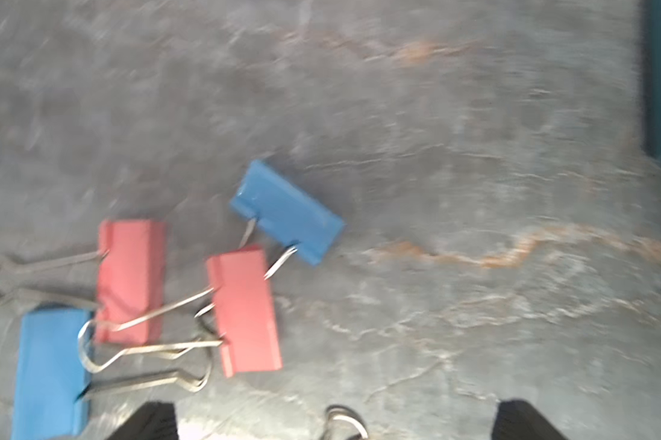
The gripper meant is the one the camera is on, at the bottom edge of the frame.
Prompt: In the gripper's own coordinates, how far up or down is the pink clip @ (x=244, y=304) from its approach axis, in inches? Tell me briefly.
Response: Shift 1.3 in down.

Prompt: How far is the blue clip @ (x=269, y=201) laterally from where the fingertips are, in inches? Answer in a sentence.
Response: The side offset from the fingertips to the blue clip @ (x=269, y=201) works out to 1.1 in to the left.

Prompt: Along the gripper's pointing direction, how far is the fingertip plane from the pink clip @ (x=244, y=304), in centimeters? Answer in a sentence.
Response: The remaining forward travel before the fingers are even with the pink clip @ (x=244, y=304) is 7.6 cm.

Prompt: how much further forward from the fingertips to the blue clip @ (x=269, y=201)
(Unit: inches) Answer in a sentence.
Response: Counting only the direction the gripper points, the blue clip @ (x=269, y=201) is ahead of the jaw tips by 4.3 in.

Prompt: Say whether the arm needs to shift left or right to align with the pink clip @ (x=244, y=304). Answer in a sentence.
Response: Relative to the gripper, the pink clip @ (x=244, y=304) is on the left.

